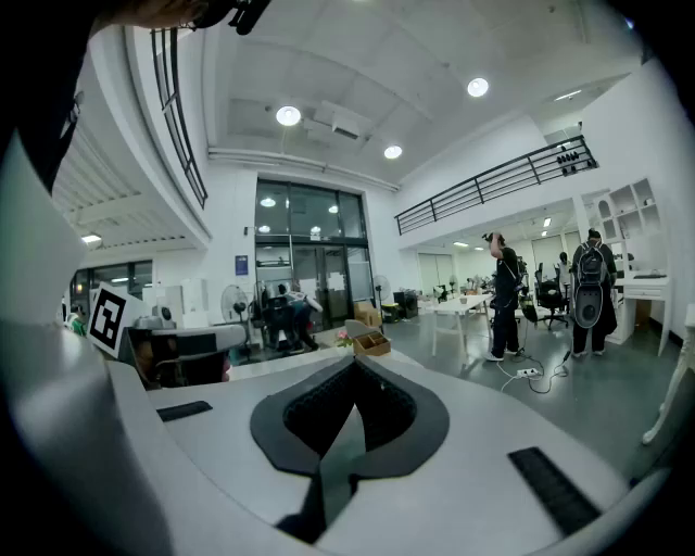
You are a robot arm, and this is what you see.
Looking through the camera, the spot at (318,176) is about 181 in away.
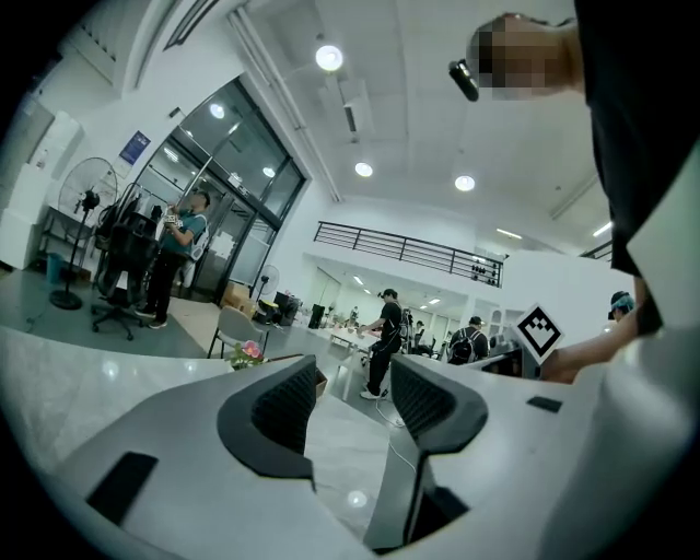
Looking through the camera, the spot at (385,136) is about 147 in away.
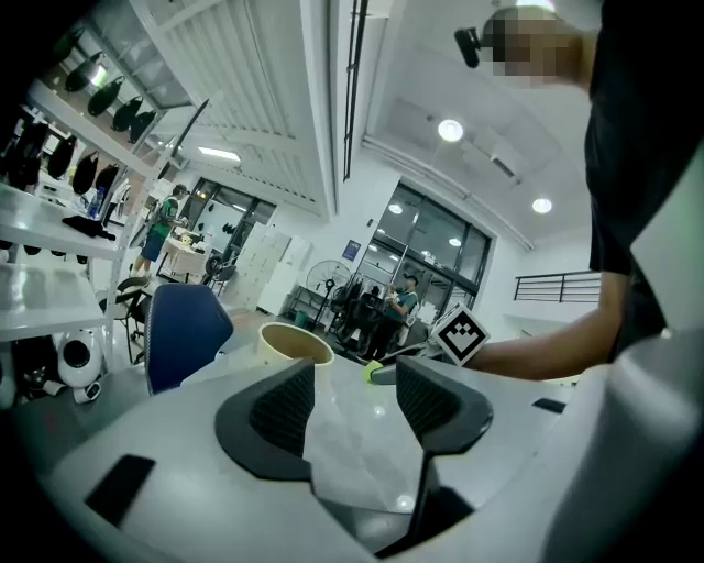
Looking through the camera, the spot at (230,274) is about 117 in away.
